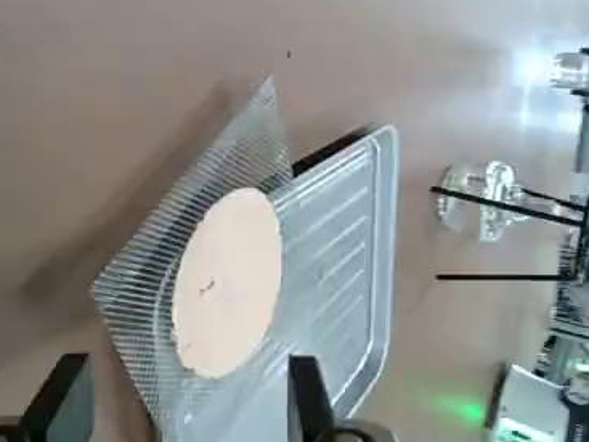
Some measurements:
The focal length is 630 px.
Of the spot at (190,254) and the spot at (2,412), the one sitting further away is the spot at (190,254).
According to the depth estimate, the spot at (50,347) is 20.5 cm from the camera.
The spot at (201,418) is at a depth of 29.1 cm.
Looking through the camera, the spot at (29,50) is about 17.4 cm away.
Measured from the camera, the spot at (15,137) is 17.6 cm away.
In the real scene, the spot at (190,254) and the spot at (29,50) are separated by 10.1 cm, point to point.
